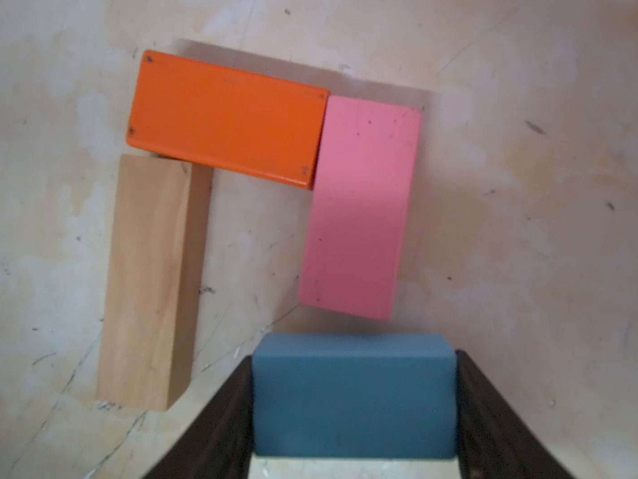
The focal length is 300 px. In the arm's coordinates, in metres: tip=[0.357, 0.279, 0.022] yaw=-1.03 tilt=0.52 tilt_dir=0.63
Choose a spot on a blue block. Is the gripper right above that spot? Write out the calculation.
Blue block: pixel (355, 395)
Where the gripper would land: (348, 376)
Offset right in the image ≈ 0.002 m
Offset up in the image ≈ 0.002 m
Image right, in the arm's axes = (cos(yaw), sin(yaw)) = (cos(-1.03), sin(-1.03)) = (0.515, -0.857)
Image up, in the arm's axes = (-sin(yaw), cos(yaw)) = (0.857, 0.515)
Move = offset right × image right + offset up × image up = 0.002 × (0.515, -0.857) + 0.002 × (0.857, 0.515) = (0.003, -0.001) m
Goal = tip + move = (0.357, 0.279) + (0.003, -0.001) = (0.360, 0.278) m
Distance to move = √(0.003² + (-0.001)²) = 0.003 m
Lined up (within 0.02 m)? 0.003 < 0.02, so yes
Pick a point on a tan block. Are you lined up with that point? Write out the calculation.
Tan block: pixel (151, 280)
Where the gripper would land: (348, 376)
Offset right in the image ≈ -0.064 m
Offset up in the image ≈ 0.028 m
Image right, in the arm's axes = (cos(yaw), sin(yaw)) = (cos(-1.03), sin(-1.03)) = (0.515, -0.857)
Image up, in the arm's axes = (-sin(yaw), cos(yaw)) = (0.857, 0.515)
Move = offset right × image right + offset up × image up = -0.064 × (0.515, -0.857) + 0.028 × (0.857, 0.515) = (-0.009, 0.069) m
Goal = tip + move = (0.357, 0.279) + (-0.009, 0.069) = (0.348, 0.348) m
Distance to move = √((-0.009)² + 0.069²) = 0.070 m
Lined up (within 0.02 m)? 0.070 ≥ 0.02, so no
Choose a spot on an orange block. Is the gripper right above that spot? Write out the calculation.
Orange block: pixel (226, 118)
Where the gripper would land: (348, 376)
Offset right in the image ≈ -0.038 m
Offset up in the image ≈ 0.075 m
Image right, in the arm's axes = (cos(yaw), sin(yaw)) = (cos(-1.03), sin(-1.03)) = (0.515, -0.857)
Image up, in the arm's axes = (-sin(yaw), cos(yaw)) = (0.857, 0.515)
Move = offset right × image right + offset up × image up = -0.038 × (0.515, -0.857) + 0.075 × (0.857, 0.515) = (0.045, 0.071) m
Goal = tip + move = (0.357, 0.279) + (0.045, 0.071) = (0.402, 0.350) m
Distance to move = √(0.045² + 0.071²) = 0.084 m
Lined up (within 0.02 m)? 0.084 ≥ 0.02, so no
